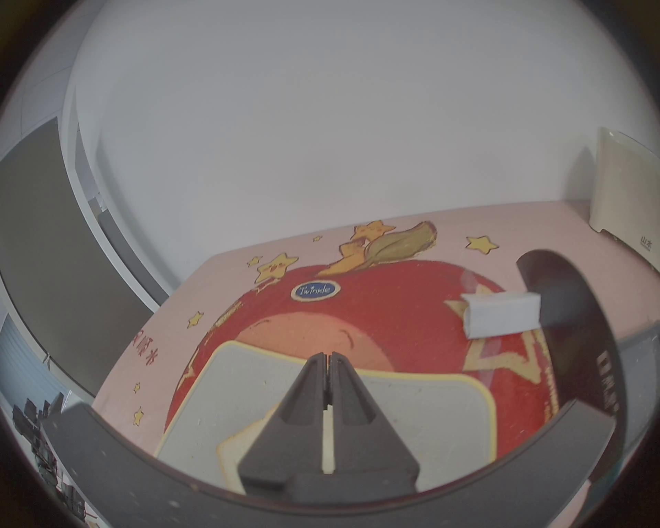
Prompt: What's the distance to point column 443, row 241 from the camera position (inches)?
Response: Approximately 8.2 inches.

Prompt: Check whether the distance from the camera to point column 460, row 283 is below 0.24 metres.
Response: yes

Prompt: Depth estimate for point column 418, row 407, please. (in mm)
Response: I'd estimate 85 millimetres.

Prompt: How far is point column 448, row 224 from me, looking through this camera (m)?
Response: Looks like 0.234 metres.

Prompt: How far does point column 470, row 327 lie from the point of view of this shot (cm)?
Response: The depth is 10.4 centimetres.

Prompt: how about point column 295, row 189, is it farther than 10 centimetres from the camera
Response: yes

